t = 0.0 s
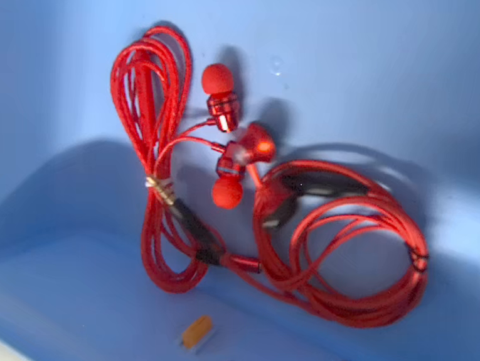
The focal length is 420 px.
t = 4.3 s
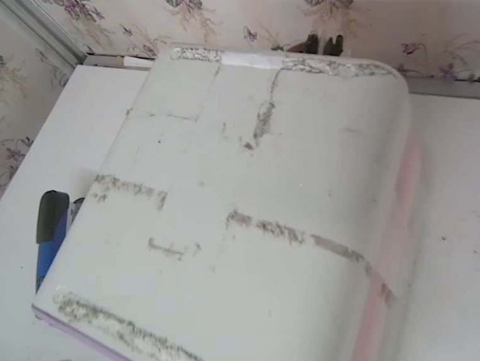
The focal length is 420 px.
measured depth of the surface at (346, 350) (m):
0.22
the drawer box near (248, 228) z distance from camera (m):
0.24
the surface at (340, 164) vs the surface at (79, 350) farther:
surface at (79, 350)
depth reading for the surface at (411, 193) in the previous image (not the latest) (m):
0.14
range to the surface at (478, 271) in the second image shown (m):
0.38
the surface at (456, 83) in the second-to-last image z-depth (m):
0.12
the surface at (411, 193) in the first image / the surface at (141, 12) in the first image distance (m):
0.12
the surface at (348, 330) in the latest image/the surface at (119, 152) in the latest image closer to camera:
surface at (348, 330) in the latest image
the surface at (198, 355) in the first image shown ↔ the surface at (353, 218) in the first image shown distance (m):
0.07
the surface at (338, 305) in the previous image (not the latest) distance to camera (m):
0.15
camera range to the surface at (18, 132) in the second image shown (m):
0.77
